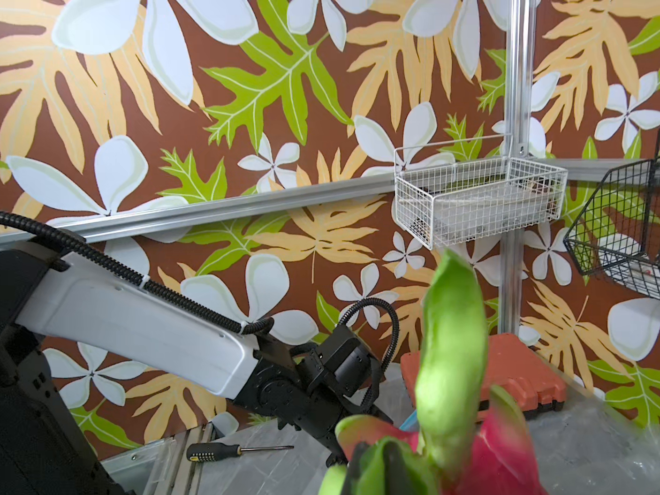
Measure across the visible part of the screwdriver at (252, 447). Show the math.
True span ≈ 19.0 cm
Edges: (186, 453), (292, 445)
Apparent span = √((292 - 186)² + (453 - 445)²) = 106 px
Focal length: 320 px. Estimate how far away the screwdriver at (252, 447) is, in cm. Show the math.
Distance from the camera = focal length × true span / apparent span = 320 × 19.0 / 106 = 57.4 cm
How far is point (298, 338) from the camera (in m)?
0.666
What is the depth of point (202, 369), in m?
0.319
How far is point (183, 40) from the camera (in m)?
0.458
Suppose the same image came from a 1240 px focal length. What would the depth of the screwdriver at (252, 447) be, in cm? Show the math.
Distance from the camera = focal length × true span / apparent span = 1240 × 19.0 / 106 = 222.3 cm
